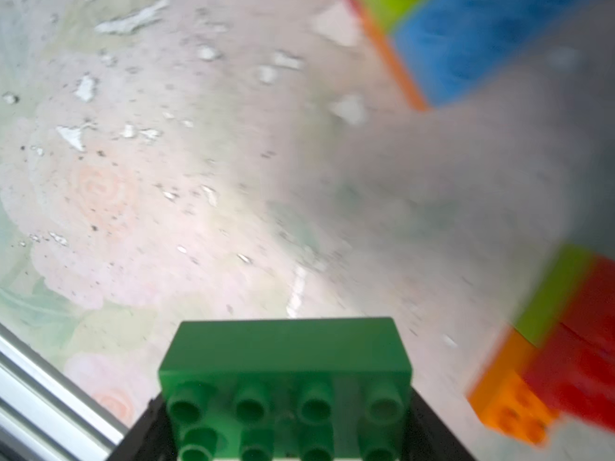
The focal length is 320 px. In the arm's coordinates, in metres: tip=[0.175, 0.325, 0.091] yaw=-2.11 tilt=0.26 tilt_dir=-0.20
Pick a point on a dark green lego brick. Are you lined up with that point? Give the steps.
Dark green lego brick: at (287, 391)
Where the gripper would land: (281, 400)
Offset right in the picture ≈ 0.002 m
Offset up in the picture ≈ 0.015 m
Picture right, in the arm's axes = (cos(yaw), sin(yaw)) = (cos(-2.11), sin(-2.11)) = (-0.513, -0.858)
Picture up, in the arm's axes = (-sin(yaw), cos(yaw)) = (0.858, -0.513)
Move = offset right * picture right + offset up * picture up = 0.002 * (-0.513, -0.858) + 0.015 * (0.858, -0.513) = (0.012, -0.009) m
New position = tip + move = (0.175, 0.325) + (0.012, -0.009) = (0.187, 0.316) m
Distance to move = sqrt(0.012^2 + (-0.009)^2) = 0.015 m
Lined up (within 0.02 m)? 0.015 < 0.02, so yes
